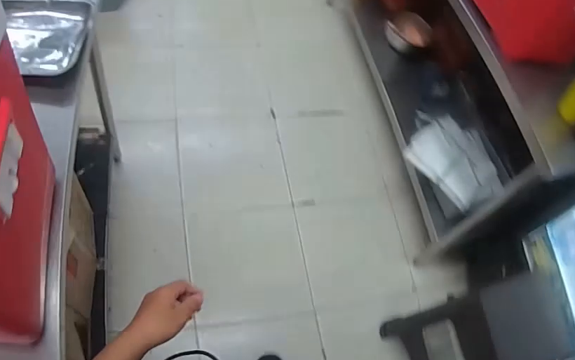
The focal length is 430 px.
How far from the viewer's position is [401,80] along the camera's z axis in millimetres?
1732

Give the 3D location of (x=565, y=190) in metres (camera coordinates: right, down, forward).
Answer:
(0.868, 0.056, 1.150)

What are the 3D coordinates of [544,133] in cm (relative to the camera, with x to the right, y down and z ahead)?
(65.0, -10.0, 95.0)

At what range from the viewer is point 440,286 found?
5.114 feet

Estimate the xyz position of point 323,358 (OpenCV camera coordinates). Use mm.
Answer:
(123, 597, 1356)

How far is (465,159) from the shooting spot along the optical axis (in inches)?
55.77

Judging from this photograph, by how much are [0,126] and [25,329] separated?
313 mm

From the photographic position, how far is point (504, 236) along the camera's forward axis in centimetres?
129.8

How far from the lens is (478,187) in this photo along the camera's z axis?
1350mm

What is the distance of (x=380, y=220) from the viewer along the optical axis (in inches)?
63.95

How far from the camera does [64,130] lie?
2.120 ft

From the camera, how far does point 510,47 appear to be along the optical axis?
1018 mm

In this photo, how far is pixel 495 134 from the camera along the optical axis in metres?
1.474

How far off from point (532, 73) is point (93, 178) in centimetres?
134.4
